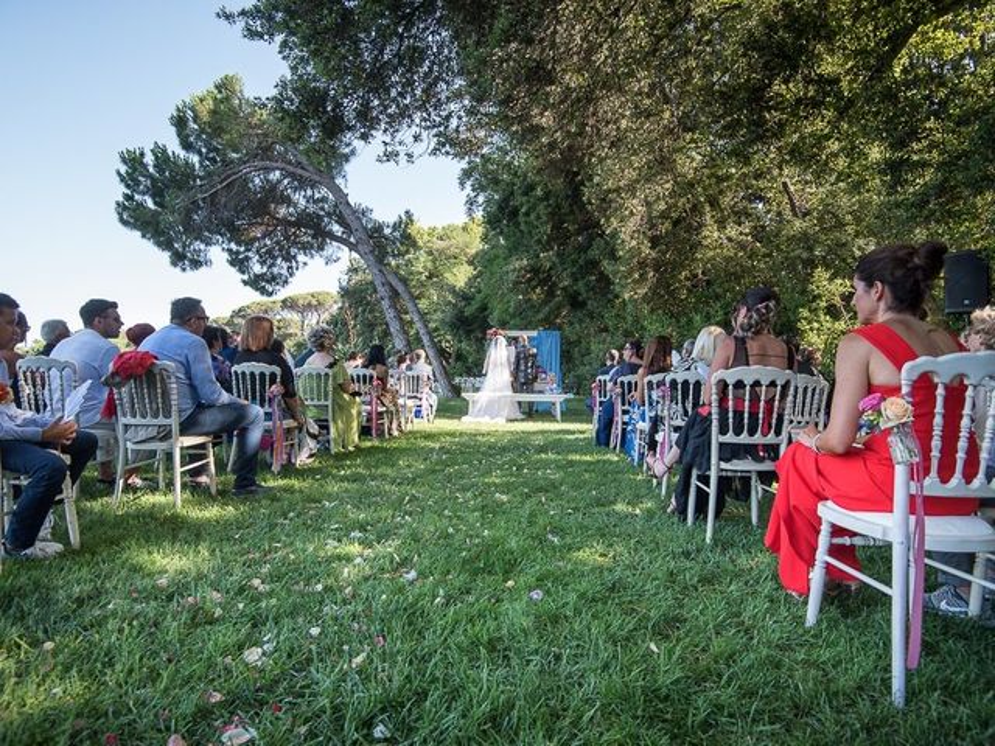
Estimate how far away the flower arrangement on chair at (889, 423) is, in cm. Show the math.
Endpoints: (900, 395), (900, 461)
True size ≈ 20.7 cm
Size in pixels = 461 - 395 = 66 px
Focal length ≈ 600 px
Depth = focal length × true size / size in pixels = 600 × 20.7 / 66 = 188.2 cm
